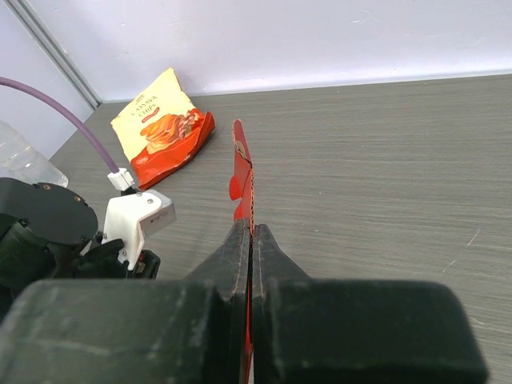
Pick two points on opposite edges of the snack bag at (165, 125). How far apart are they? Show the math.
Physical size ≈ 16.8 cm
Endpoints: (128, 158), (191, 103)
Apparent size = sqrt((191 - 128)^2 + (158 - 103)^2) = 84 px
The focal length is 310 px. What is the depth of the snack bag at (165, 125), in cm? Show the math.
Depth = focal length * physical size / apparent size = 310 * 16.8 / 84 = 62.0 cm
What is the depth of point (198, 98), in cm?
72.7
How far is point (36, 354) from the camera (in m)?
0.03
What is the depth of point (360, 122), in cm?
51.8
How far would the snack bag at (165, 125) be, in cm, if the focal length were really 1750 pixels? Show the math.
Depth = focal length * physical size / apparent size = 1750 * 16.8 / 84 = 350.0 cm
